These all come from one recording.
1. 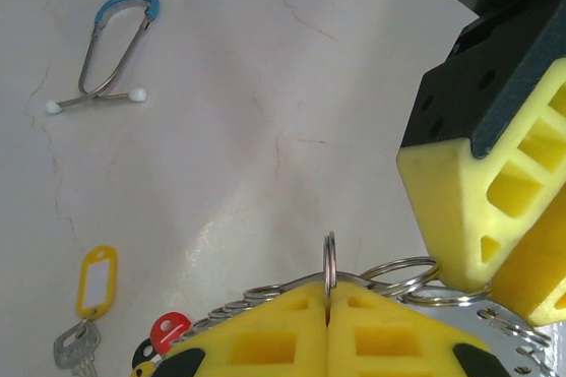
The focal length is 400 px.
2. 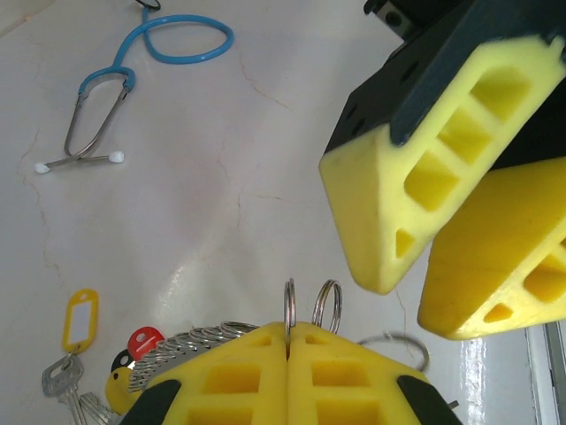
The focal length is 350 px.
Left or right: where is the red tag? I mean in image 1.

left

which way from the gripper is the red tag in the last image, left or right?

left

